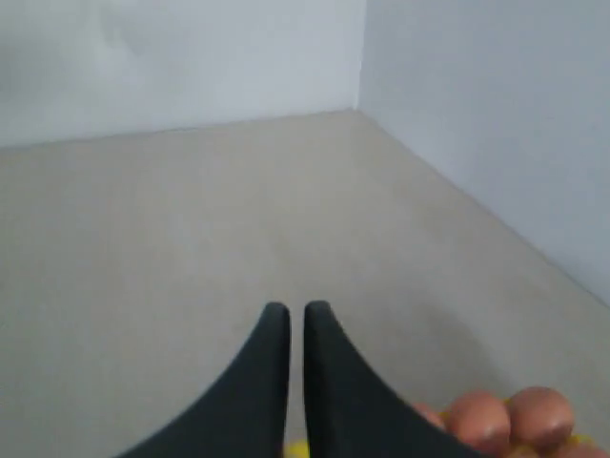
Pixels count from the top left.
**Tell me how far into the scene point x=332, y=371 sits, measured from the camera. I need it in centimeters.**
roughly 8.5cm

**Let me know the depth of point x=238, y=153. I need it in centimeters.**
roughly 81.6cm

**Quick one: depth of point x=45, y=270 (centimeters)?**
roughly 54.4cm

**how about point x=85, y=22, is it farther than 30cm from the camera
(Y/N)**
Y

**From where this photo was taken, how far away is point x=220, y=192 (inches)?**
roughly 27.8in

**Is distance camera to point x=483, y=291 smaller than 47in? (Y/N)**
Y

